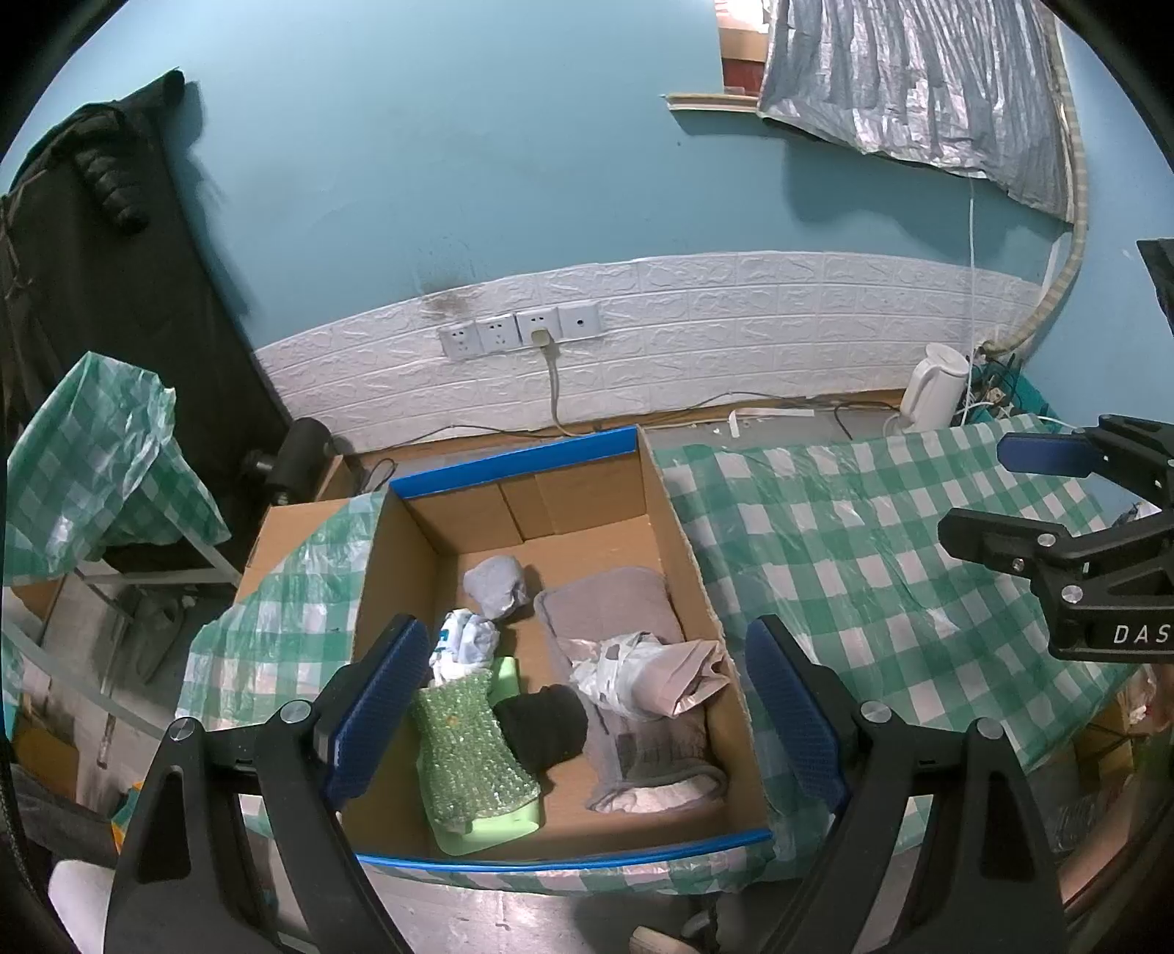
With y pointing up, when moving the mouse from the white kettle to the grey ball, is the vertical offset positive or negative? negative
If the camera moved only as far as the white kettle is away, would it still fall short of the grey ball? no
To set a cup at the far left of the pair in the image, next to which object should it go, the grey ball or the white kettle? the grey ball
Hit the white kettle sideways toward the farthest side edge of the frame. Which way is that, right or left? left
Moving straight from the camera at a steady speed, which of the white kettle or the grey ball would be reached later? the white kettle
